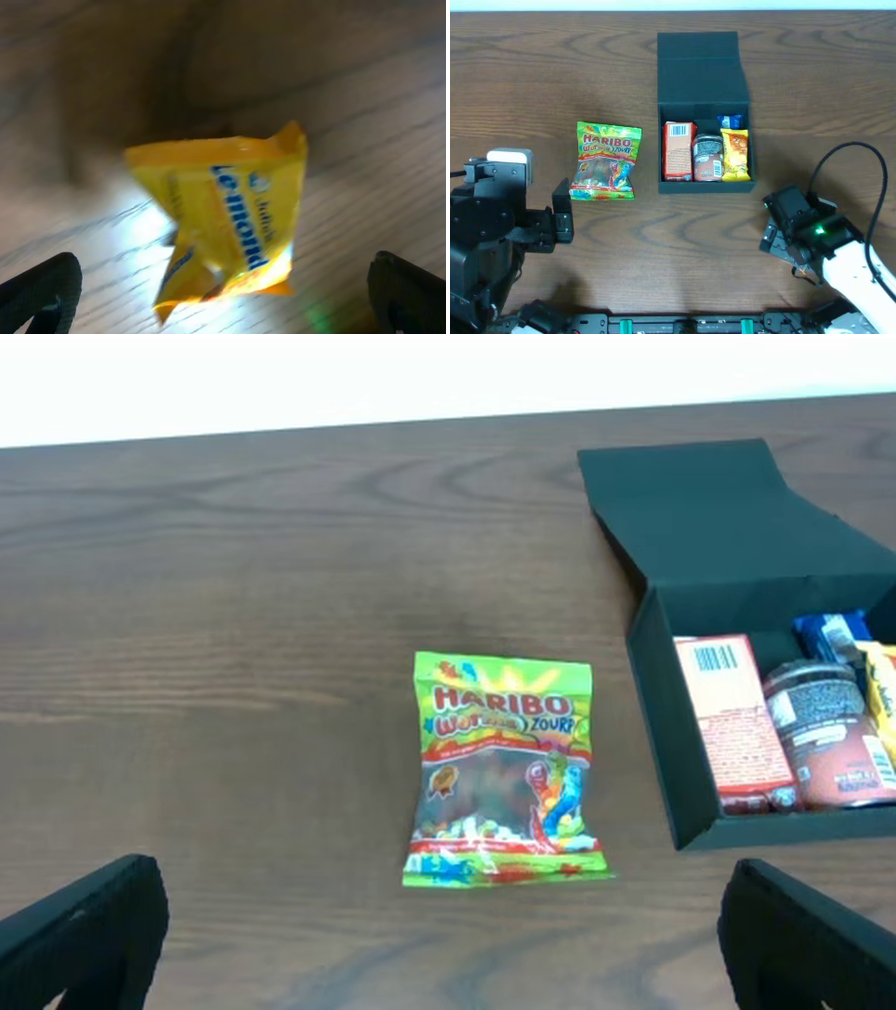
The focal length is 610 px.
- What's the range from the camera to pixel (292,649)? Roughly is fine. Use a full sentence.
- Looking through the camera, pixel (292,649) is about 0.53 metres away.
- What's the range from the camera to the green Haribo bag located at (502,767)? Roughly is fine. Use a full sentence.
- Looking through the camera, the green Haribo bag located at (502,767) is about 0.43 metres away.
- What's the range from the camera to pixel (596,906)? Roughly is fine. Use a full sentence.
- Looking through the camera, pixel (596,906) is about 0.42 metres away.
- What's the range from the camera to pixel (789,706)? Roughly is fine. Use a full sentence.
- Looking through the camera, pixel (789,706) is about 0.43 metres away.
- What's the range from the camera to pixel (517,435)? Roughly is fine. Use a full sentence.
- Looking through the camera, pixel (517,435) is about 0.66 metres away.
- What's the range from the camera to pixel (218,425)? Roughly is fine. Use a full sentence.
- Looking through the camera, pixel (218,425) is about 0.68 metres away.
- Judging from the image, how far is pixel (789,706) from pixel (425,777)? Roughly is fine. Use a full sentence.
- The direct distance between pixel (789,706) and pixel (425,777) works out to 0.27 metres.
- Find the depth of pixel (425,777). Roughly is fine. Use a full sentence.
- From the viewpoint of this photo, pixel (425,777) is 0.46 metres away.
